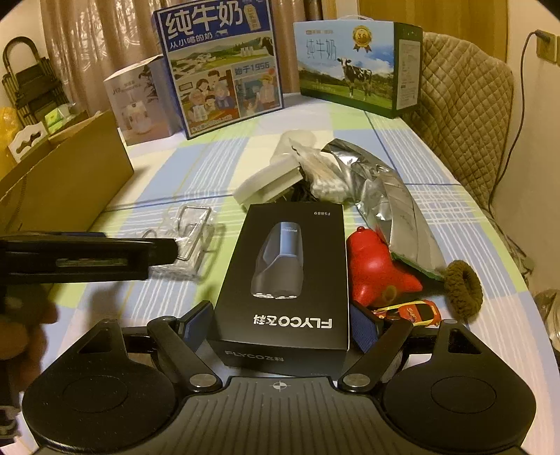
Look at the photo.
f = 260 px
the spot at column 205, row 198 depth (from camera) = 32 centimetres
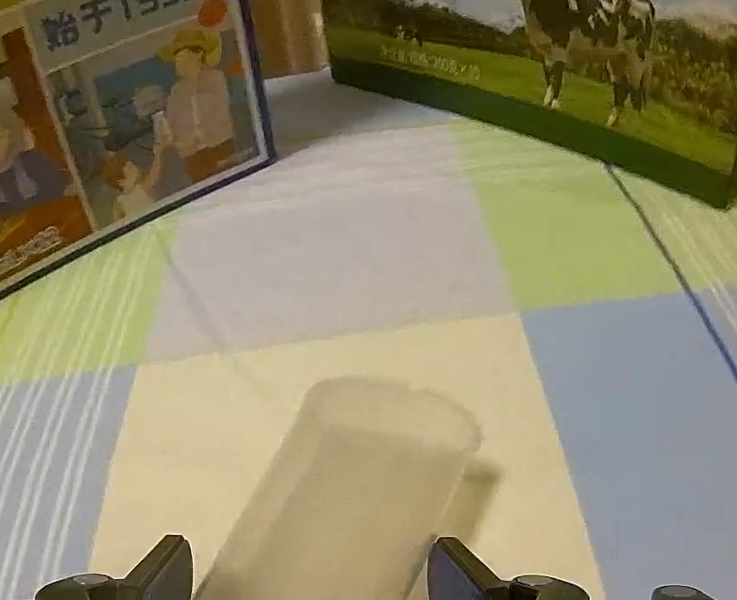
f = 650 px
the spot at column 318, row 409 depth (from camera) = 21 centimetres
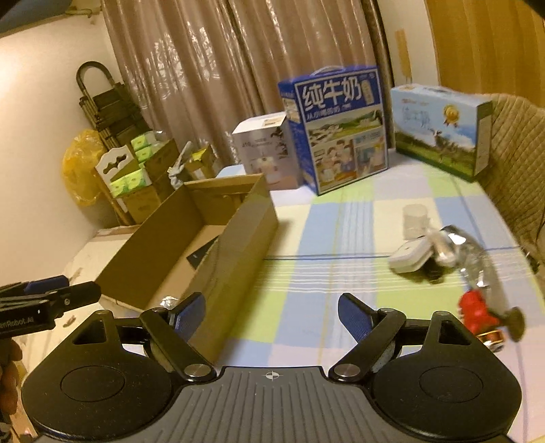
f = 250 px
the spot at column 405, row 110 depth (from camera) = 57 centimetres
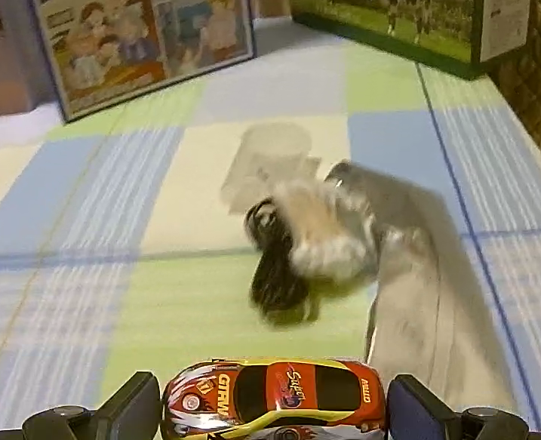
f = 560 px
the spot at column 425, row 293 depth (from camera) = 25 centimetres
